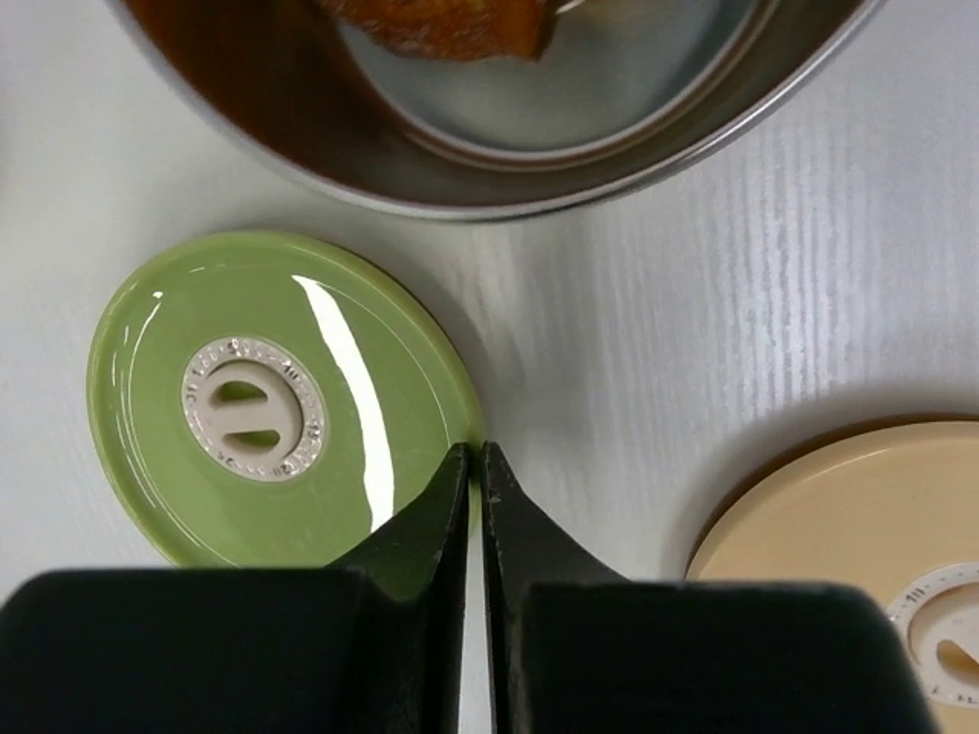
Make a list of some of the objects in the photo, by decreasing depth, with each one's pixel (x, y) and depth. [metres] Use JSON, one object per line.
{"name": "green round lid", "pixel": [256, 398], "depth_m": 0.166}
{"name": "beige round lid", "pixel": [892, 514], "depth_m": 0.136}
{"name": "metal bowl", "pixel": [623, 95], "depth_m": 0.127}

